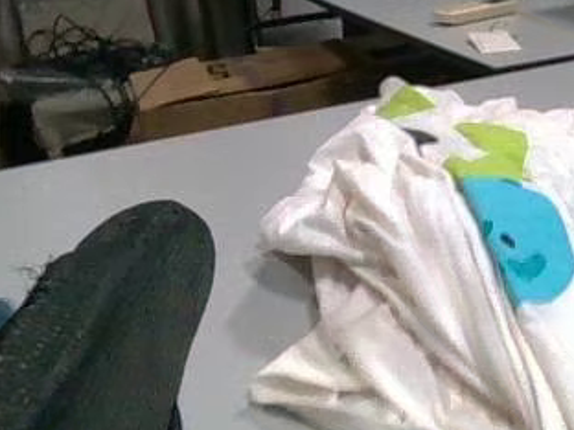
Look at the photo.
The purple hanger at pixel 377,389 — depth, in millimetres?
The camera can't see the purple hanger from here.
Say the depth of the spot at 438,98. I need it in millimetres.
653 millimeters
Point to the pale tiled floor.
I can't tell, because I don't see any pale tiled floor.
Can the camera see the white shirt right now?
yep
